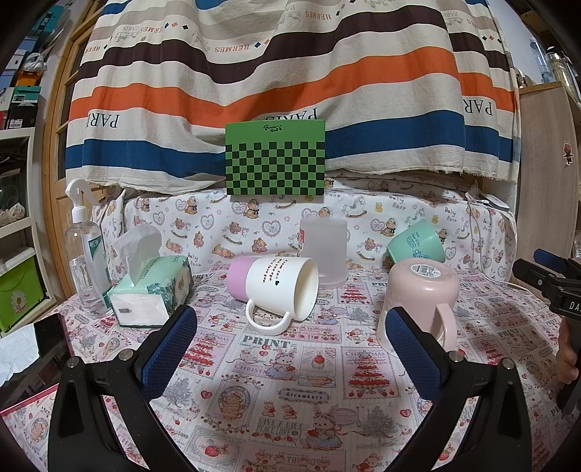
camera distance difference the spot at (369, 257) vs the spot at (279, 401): 26 cm.
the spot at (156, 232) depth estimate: 29 cm.
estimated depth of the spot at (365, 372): 18 cm.
